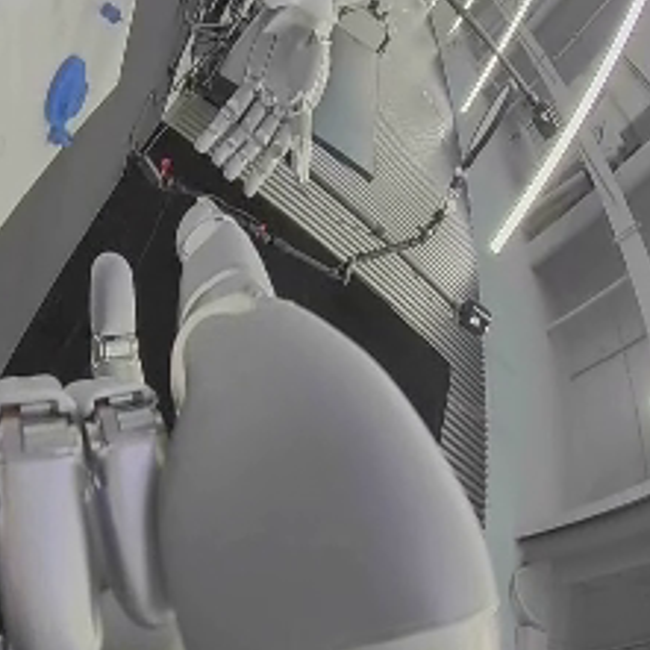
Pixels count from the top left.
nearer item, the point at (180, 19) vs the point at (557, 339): the point at (180, 19)
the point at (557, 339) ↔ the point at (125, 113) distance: 316.0 cm
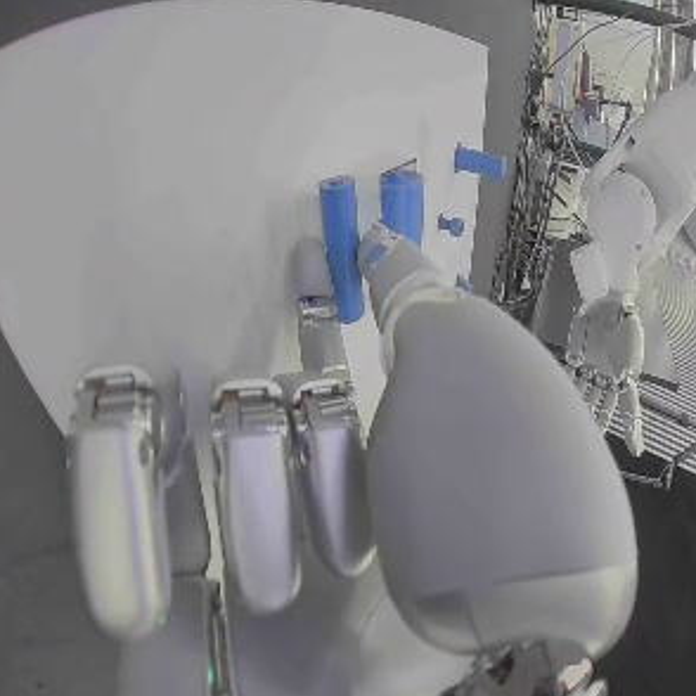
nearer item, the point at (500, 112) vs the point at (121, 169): the point at (121, 169)
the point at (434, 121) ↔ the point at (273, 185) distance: 15.0 cm
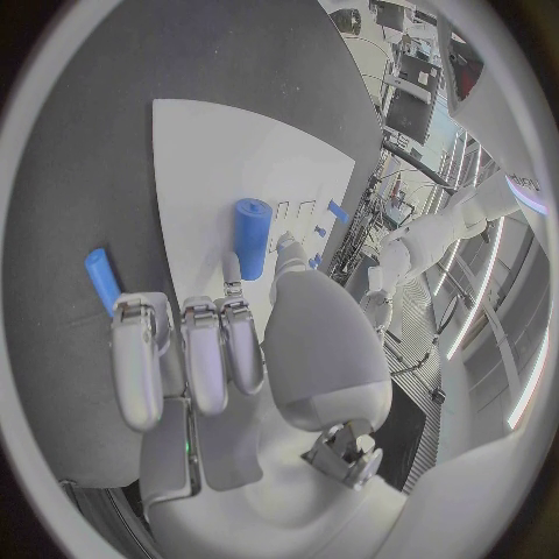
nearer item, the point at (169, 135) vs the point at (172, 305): the point at (169, 135)
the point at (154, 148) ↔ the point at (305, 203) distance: 19.2 cm
